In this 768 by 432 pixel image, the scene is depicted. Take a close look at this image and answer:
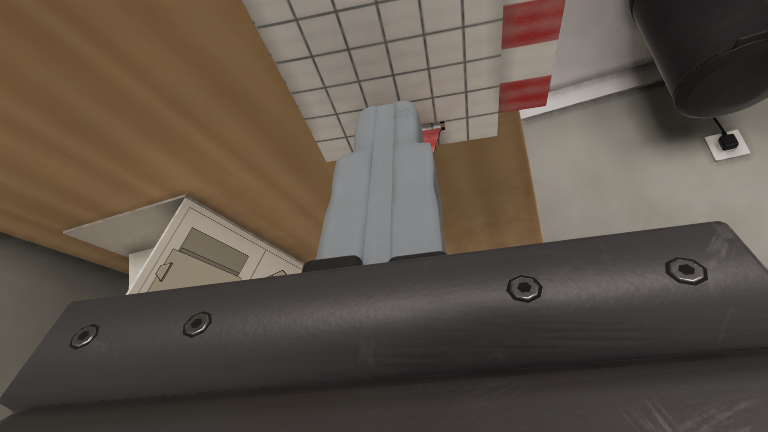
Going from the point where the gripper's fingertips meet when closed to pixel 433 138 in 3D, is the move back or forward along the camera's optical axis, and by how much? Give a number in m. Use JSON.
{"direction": "forward", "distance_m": 0.038}

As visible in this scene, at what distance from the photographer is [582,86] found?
1447 millimetres

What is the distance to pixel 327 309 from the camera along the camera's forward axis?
0.064 metres

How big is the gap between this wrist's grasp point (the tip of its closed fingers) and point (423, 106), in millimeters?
36

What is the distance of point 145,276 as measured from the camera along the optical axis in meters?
0.432

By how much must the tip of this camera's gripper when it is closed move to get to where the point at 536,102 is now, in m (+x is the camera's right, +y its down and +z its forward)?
(0.062, -0.017, 0.030)

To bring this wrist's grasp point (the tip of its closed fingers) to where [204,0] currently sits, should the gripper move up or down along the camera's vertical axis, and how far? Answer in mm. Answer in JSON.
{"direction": "up", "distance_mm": 99}

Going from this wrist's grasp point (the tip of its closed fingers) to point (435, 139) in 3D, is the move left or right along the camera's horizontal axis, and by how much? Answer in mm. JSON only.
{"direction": "right", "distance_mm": 20}

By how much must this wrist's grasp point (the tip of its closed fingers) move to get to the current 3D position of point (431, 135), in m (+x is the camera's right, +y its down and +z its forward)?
(0.018, -0.005, 0.039)

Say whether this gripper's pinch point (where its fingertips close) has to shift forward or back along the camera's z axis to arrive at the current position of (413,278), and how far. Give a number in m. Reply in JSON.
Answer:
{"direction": "back", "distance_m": 0.085}

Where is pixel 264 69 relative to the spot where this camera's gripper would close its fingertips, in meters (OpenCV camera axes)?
(-0.089, -0.075, 0.156)

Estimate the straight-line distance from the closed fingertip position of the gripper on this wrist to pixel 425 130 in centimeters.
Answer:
4.5

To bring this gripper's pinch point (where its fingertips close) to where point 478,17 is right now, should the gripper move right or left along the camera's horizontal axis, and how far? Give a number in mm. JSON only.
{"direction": "right", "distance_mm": 29}

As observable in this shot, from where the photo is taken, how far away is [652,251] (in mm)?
59

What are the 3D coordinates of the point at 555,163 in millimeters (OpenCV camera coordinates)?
(561, -172, 1385)

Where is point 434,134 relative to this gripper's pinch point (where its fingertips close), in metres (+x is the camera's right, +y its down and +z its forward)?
(0.020, -0.006, 0.039)

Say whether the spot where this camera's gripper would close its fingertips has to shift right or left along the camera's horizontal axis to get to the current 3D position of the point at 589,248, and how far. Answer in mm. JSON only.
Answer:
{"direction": "right", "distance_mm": 27}
